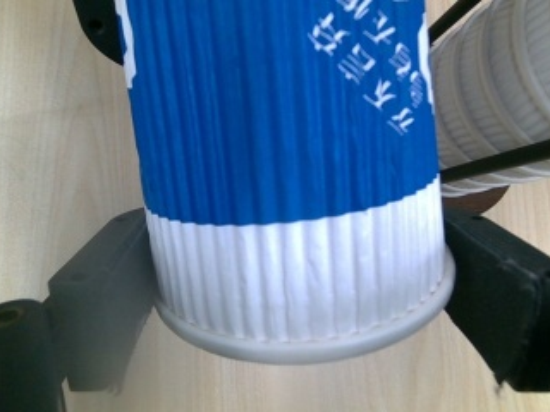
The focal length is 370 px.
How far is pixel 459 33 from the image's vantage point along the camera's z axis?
0.509 ft

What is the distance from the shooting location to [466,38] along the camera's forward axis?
0.148 m

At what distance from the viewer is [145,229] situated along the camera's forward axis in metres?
0.084

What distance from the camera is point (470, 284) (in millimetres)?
80

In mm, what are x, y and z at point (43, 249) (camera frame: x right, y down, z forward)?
(-116, 22, 181)

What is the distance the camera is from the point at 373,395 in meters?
0.211

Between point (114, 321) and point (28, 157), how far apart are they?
0.157 metres

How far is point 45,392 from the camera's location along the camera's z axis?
46mm

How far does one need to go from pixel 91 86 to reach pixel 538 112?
0.199m

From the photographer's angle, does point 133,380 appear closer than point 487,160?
No

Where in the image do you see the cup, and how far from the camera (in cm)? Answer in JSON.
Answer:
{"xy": [282, 129], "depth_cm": 5.3}

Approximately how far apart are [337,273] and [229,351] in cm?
2.3

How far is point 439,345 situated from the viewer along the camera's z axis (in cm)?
22.2

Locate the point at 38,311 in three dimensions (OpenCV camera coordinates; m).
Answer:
(-0.039, 0.018, 0.060)

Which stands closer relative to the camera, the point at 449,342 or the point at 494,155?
the point at 494,155

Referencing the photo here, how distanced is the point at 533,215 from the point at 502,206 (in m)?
0.023

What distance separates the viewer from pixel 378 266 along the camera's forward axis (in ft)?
0.204

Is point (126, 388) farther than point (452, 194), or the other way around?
point (452, 194)
